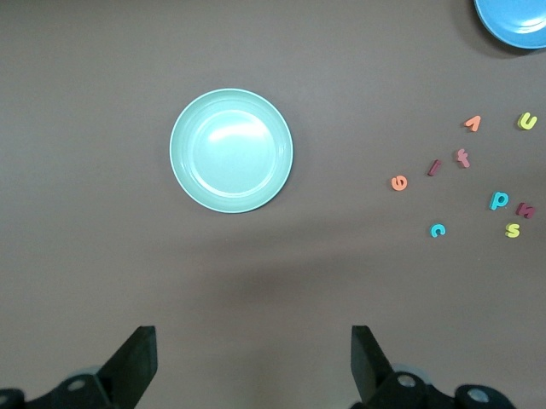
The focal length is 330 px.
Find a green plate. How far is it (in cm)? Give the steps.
Location: (231, 150)
Edge pixels: (231, 89), (231, 213)
Span in the image = 213 - 89 = 124 px
Real span ≈ 20.0 cm
Distance from the camera = focal length * real span / span in the image = 330 * 20.0 / 124 = 53.2 cm
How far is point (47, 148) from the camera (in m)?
0.55
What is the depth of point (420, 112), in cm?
54.6
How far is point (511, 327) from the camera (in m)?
0.60
